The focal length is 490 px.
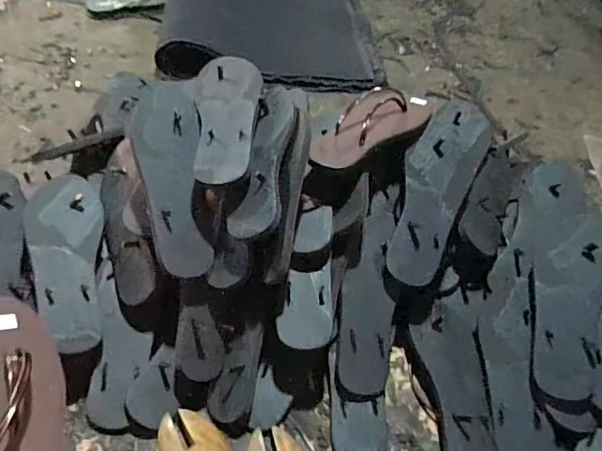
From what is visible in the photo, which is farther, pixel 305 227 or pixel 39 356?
pixel 305 227

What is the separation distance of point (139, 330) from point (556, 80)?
1299 millimetres

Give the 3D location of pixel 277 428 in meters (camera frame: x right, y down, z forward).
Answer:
(-0.031, 0.264, 0.632)

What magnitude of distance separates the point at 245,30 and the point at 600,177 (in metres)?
0.891

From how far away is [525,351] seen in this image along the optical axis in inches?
26.64

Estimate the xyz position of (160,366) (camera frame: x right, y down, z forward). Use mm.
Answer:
(-186, 187, 641)

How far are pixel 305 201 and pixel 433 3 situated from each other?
1108 millimetres

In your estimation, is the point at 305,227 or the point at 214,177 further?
the point at 305,227

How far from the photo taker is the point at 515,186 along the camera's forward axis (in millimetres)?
829

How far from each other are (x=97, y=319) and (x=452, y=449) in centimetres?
48.9

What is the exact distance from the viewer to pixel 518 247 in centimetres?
74.8

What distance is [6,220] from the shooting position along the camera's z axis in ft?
2.125

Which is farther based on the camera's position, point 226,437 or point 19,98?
point 19,98

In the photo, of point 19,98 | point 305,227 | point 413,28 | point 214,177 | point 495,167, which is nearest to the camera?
point 214,177

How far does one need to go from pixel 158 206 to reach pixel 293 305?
213mm

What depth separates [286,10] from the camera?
1.267 metres

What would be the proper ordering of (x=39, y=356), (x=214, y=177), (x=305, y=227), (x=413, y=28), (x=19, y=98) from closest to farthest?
(x=39, y=356), (x=214, y=177), (x=305, y=227), (x=19, y=98), (x=413, y=28)

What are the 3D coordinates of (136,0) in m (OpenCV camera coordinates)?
(-0.438, -0.599, 1.282)

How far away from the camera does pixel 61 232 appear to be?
0.651 metres

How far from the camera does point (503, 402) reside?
666 mm

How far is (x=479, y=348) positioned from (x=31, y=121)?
940 millimetres

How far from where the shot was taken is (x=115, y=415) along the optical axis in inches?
24.11

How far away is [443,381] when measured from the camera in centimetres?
67.2
